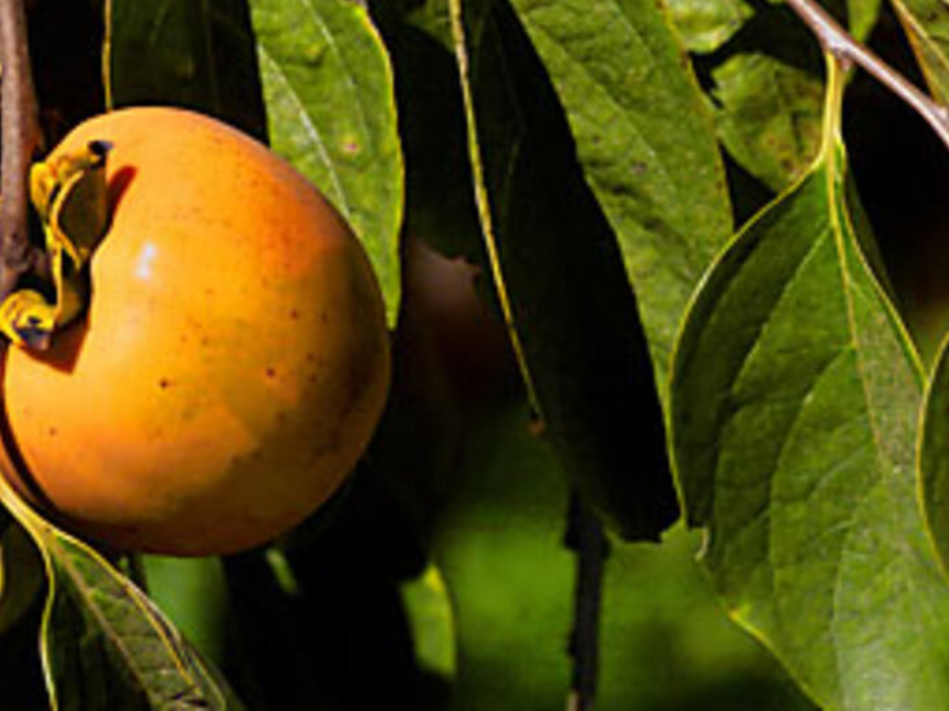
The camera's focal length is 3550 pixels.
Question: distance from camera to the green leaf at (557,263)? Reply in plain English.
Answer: Measured from the camera, the green leaf at (557,263) is 60.7 cm away.

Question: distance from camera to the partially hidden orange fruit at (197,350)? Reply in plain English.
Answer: Measured from the camera, the partially hidden orange fruit at (197,350) is 54.8 cm away.

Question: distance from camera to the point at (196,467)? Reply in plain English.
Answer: Measured from the camera, the point at (196,467) is 55.4 cm away.

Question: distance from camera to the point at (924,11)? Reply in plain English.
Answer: Measured from the camera, the point at (924,11) is 61.7 cm away.

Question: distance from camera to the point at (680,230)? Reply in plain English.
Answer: Measured from the camera, the point at (680,230) is 60.6 cm away.

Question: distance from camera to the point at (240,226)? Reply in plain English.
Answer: Measured from the camera, the point at (240,226) is 55.8 cm away.

